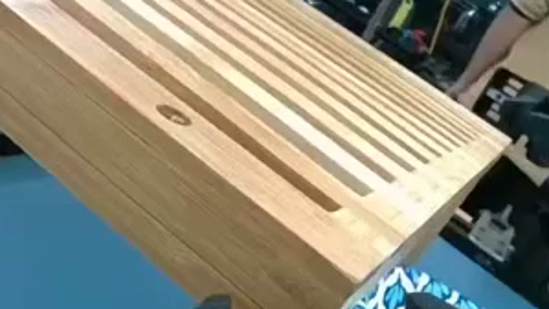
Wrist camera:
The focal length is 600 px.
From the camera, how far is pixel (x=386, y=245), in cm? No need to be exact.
about 13 cm
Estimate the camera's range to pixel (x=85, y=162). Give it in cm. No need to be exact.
about 13 cm
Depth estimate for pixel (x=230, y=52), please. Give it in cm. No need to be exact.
about 21 cm
